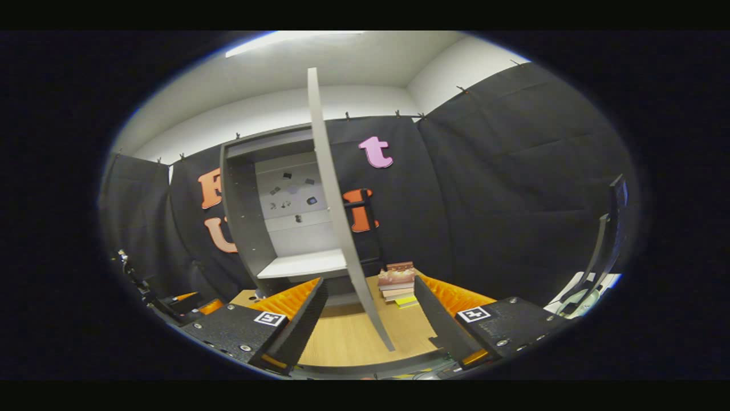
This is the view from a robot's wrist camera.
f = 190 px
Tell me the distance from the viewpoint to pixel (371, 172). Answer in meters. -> Estimated at 1.013 m.
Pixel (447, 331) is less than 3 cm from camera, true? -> No
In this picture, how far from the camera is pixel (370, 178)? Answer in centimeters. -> 101.4 cm.
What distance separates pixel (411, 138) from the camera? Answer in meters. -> Roughly 1.045 m from the viewpoint.
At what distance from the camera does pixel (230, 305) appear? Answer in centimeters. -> Its depth is about 6.8 cm.
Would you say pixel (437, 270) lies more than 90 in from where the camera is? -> No
